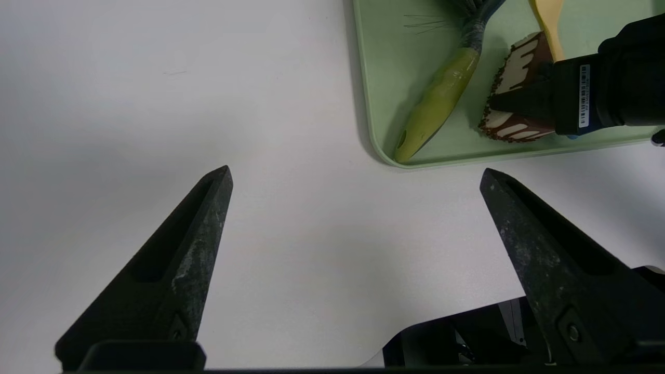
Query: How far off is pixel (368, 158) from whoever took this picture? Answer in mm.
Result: Approximately 297 mm
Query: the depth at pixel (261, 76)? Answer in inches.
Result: Approximately 10.8 in
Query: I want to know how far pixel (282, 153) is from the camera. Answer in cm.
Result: Approximately 27.8 cm
